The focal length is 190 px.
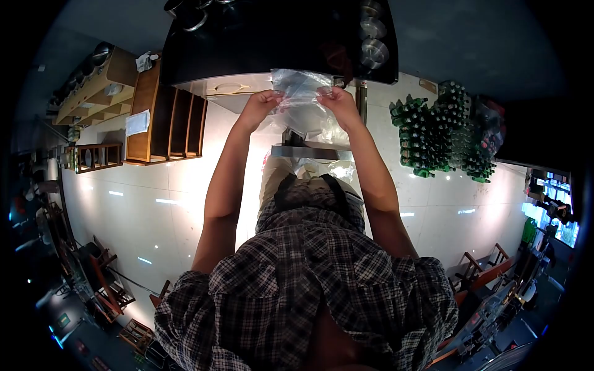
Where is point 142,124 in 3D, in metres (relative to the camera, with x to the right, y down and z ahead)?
(-0.858, -0.306, 0.768)

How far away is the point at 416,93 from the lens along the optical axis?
1.34m

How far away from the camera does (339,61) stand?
1.548 feet

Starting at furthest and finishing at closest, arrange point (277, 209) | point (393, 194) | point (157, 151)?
point (157, 151)
point (277, 209)
point (393, 194)

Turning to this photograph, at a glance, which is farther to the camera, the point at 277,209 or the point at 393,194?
the point at 277,209

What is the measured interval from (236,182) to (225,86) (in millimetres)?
546

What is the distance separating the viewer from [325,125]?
757 mm

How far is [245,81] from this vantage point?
69.1 cm

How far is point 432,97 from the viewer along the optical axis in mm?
1343

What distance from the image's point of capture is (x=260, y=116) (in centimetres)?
40.4

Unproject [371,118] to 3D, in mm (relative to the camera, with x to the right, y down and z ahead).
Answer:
(613, -496, 1412)

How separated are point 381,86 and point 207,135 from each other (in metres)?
1.50

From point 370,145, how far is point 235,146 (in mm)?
294

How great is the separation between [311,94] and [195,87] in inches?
48.68

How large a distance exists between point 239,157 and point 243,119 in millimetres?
84

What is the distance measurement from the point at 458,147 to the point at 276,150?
170.7 centimetres

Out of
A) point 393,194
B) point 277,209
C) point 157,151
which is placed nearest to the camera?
point 393,194

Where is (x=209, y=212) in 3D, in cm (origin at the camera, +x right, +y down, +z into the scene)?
(-18.0, 6.9, 35.7)

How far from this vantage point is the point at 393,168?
1394 millimetres

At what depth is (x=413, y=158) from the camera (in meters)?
1.25

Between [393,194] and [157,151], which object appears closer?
[393,194]

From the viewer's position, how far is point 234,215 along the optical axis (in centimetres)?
38.7
